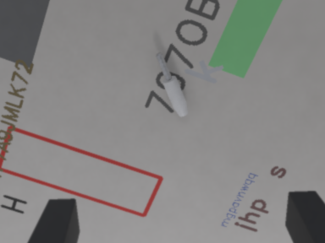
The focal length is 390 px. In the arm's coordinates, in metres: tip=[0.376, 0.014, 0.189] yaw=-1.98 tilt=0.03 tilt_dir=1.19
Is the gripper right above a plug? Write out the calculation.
Plug: at (173, 87)
Going straight down, the gripper lands at: (174, 89)
Error right in the image ≈ 0.000 m
Error up in the image ≈ 0.001 m
Image right, in the arm's axes = (cos(yaw), sin(yaw)) = (cos(-1.98), sin(-1.98)) = (-0.398, -0.917)
Image up, in the arm's axes = (-sin(yaw), cos(yaw)) = (0.917, -0.398)
Move = error right × image right + error up × image up = 0.000 × (-0.398, -0.917) + 0.001 × (0.917, -0.398) = (0.001, 0.000) m
Target = tip + move = (0.376, 0.014) + (0.001, 0.000) = (0.377, 0.014) m
Distance to move = √(0.001² + 0.000²) = 0.001 m
Lined up (within 0.02 m)? 0.001 < 0.02, so yes
